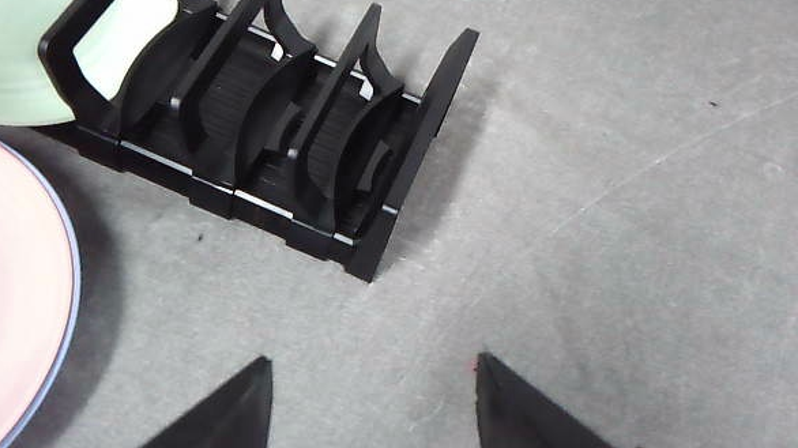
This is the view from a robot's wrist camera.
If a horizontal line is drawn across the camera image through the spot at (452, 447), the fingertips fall above it.
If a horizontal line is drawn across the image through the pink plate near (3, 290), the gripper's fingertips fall below it.
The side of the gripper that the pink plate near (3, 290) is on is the left.
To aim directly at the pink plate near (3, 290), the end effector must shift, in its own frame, down.
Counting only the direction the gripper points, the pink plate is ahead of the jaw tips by 15.9 centimeters.
